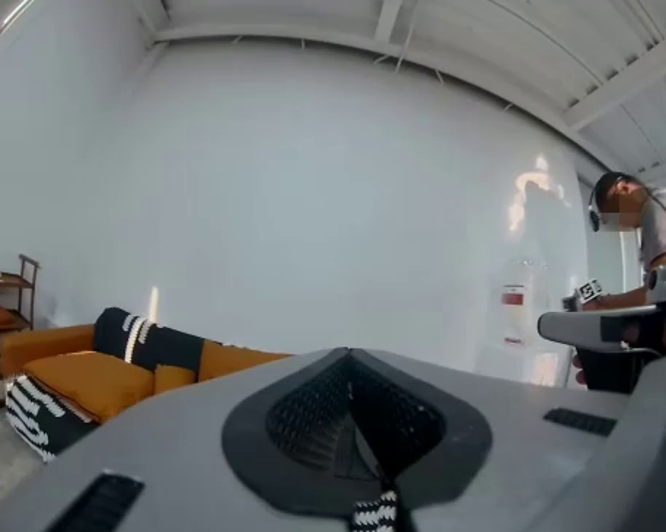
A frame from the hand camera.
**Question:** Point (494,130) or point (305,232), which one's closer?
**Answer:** point (305,232)

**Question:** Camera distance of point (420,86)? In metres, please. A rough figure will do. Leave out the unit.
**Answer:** 1.4

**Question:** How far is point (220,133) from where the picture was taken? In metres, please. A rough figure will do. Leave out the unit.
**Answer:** 1.2

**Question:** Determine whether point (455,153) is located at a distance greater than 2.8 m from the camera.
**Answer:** no

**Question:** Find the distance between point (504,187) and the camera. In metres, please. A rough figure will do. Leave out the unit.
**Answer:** 1.3

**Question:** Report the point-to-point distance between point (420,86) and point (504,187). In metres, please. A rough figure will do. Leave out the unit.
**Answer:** 1.1

